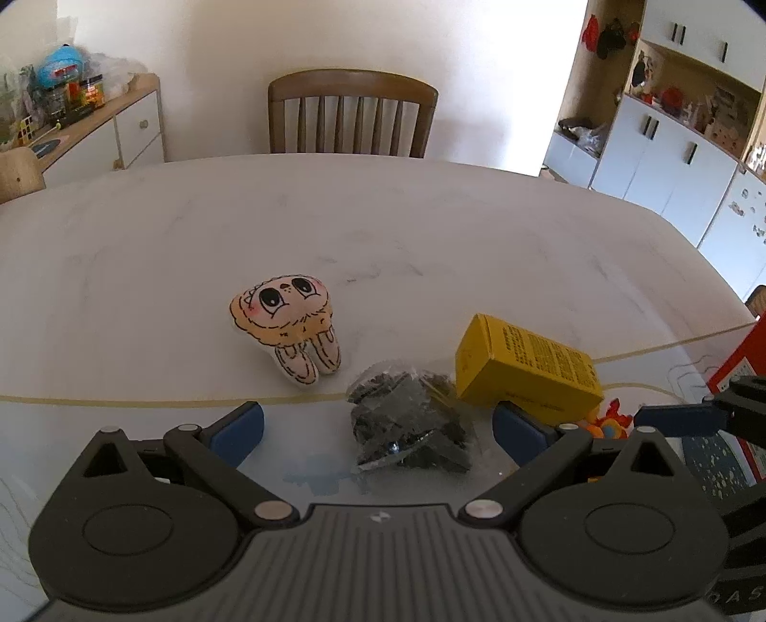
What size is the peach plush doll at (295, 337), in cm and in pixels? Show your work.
Physical size: about 5.3 cm
Endpoints: (267, 280), (317, 379)
Apparent size = sqrt((317 - 267)^2 + (379 - 280)^2) = 111 px
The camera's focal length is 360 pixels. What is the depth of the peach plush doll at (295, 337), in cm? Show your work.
Depth = focal length * physical size / apparent size = 360 * 5.3 / 111 = 17.2 cm
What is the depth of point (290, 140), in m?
0.861
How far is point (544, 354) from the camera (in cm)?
15.2
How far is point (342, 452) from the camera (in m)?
0.149
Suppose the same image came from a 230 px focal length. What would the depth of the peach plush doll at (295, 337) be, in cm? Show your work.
Depth = focal length * physical size / apparent size = 230 * 5.3 / 111 = 11.0 cm
